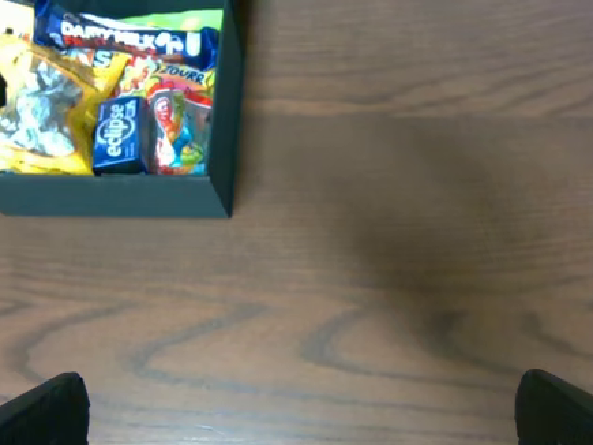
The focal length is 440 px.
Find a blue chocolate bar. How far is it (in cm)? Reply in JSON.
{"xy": [123, 134], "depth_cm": 34.6}
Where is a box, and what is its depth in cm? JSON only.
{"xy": [116, 195], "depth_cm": 34.0}
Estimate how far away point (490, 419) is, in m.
0.32
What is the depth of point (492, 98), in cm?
40.8
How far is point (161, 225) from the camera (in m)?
0.38
